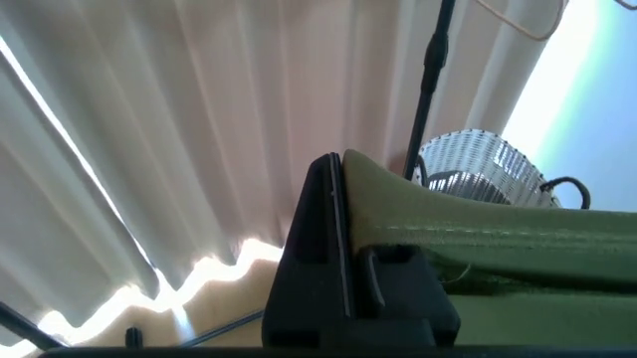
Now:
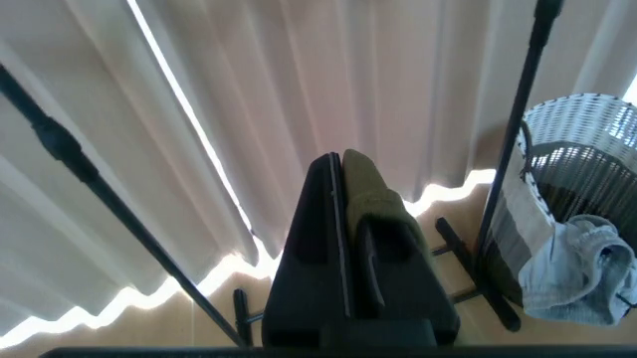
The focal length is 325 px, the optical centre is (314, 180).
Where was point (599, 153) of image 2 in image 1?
[485, 182]
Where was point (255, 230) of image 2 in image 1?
[153, 260]
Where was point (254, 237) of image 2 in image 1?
[153, 267]
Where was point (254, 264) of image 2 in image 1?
[153, 296]
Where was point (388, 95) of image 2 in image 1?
[298, 122]
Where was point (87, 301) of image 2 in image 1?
out of view
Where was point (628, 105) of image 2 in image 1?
[505, 143]
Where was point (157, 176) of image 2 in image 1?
[22, 204]
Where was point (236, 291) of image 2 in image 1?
[129, 330]
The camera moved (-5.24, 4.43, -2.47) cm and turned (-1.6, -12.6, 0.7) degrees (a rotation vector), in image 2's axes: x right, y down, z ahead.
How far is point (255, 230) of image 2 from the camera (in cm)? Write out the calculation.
In image 1: (153, 260)
Lens distortion: small
Corrected for the turn = (153, 260) rotated by (1.6, 12.6, -0.7) degrees = (236, 246)
Parallax in x = 236 − 255 = -19 px
Pixels from centre = 236 − 314 = -78 px
Depth = (focal length × move right − pixels from centre × move ahead) / parallax = (325 × (-5.24) − (-78) × (-2.47)) / (-19) = (-1703 − 192.66) / (-19) = -1895.66 / (-19) = 99.8 cm
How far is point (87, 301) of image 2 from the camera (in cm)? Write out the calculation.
In image 1: out of view, so can't triangulate
Depth ≈ 106.0 cm
